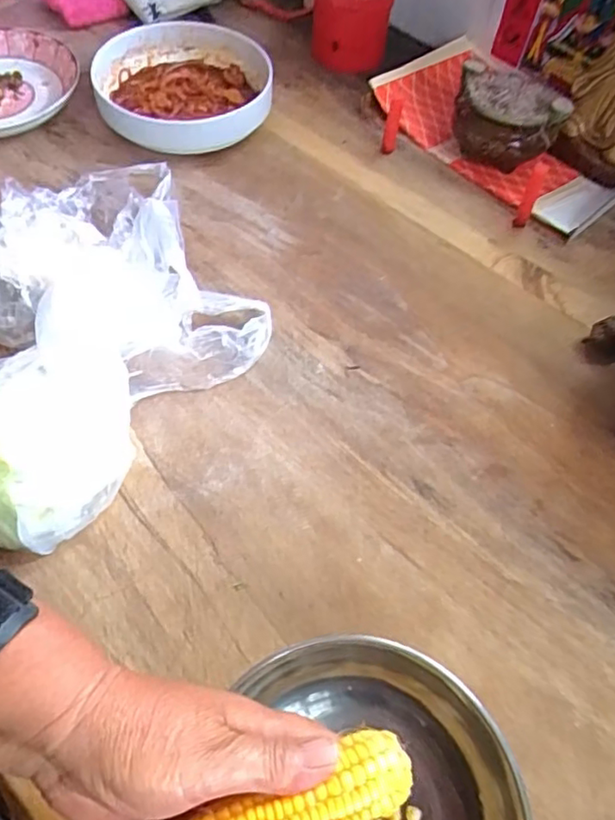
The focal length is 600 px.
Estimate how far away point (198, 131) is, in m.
0.699
